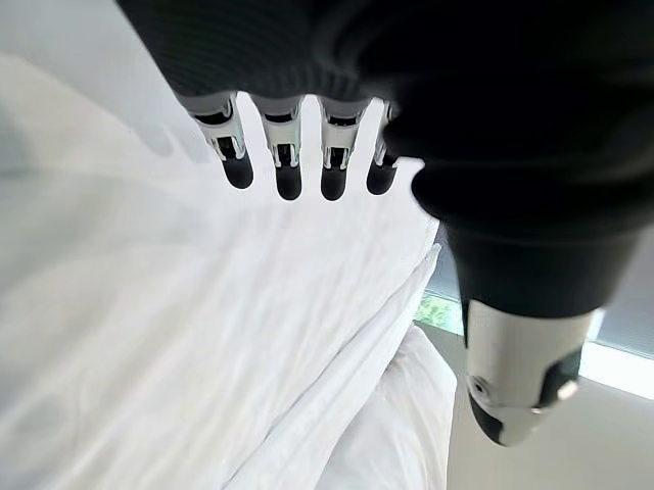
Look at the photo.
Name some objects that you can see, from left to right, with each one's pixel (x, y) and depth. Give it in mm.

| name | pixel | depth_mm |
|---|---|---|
| white bed sheet | [159, 316] | 216 |
| white bed sheet | [294, 453] | 467 |
| white bed sheet | [400, 439] | 756 |

